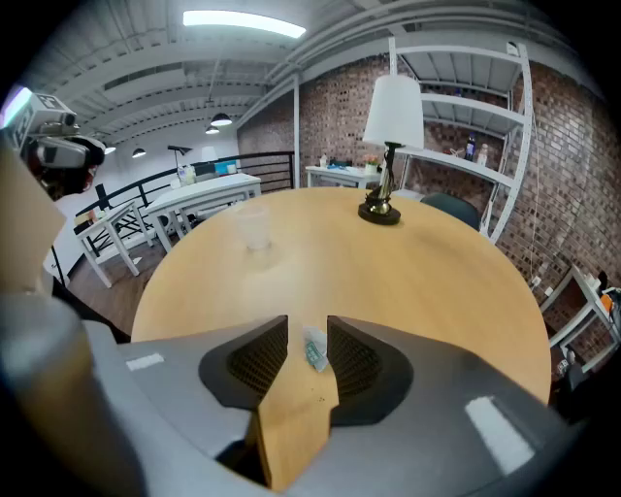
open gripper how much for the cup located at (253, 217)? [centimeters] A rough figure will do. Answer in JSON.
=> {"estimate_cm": 6}
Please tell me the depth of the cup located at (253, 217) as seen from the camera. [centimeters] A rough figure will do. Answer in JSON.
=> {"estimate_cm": 25}
